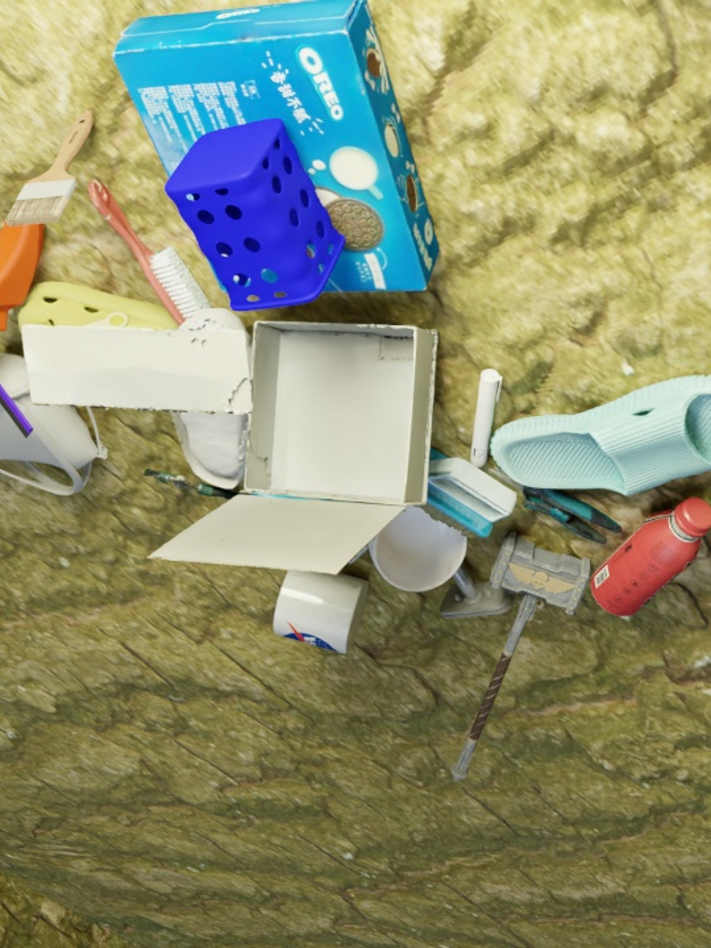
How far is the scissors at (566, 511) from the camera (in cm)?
124.3
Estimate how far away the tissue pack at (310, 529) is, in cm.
132.3
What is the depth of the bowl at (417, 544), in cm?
129.0
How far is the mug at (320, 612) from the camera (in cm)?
146.0
